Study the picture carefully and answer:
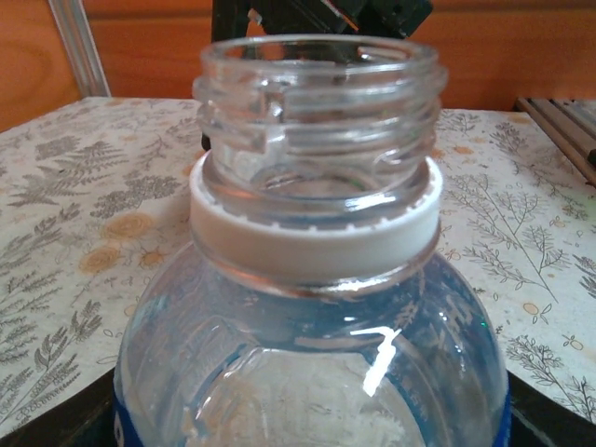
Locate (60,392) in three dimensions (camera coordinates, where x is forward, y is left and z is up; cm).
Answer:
(17.6, 11.6, -8.3)

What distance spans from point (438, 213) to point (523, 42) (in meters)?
0.374

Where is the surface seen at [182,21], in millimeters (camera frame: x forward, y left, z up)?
(579, 186, 323)

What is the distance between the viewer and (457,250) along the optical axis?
0.843 ft

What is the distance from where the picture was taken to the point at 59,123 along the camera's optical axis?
0.522 m

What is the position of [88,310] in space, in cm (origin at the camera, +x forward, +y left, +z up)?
(22.0, 12.8, -5.4)

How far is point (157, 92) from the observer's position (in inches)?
25.94

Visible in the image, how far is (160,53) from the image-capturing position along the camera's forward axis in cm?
61.8

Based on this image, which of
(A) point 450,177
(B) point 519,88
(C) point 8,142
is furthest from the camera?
(B) point 519,88

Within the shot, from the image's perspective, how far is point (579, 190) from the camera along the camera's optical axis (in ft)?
1.052

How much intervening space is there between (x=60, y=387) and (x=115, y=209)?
6.84 inches

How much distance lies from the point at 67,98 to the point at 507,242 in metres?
0.732

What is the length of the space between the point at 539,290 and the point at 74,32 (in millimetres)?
764

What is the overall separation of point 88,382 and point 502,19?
0.607 m

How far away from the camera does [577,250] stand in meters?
0.253

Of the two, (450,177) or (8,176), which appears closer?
(450,177)

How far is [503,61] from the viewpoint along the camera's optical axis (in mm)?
517

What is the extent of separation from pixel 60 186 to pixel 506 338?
0.395m

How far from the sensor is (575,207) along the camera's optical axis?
11.74 inches

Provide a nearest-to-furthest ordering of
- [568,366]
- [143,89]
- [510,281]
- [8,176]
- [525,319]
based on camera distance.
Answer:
1. [568,366]
2. [525,319]
3. [510,281]
4. [8,176]
5. [143,89]

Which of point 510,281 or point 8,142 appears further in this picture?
point 8,142

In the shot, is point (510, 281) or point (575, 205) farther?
point (575, 205)

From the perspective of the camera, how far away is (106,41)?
63.3cm
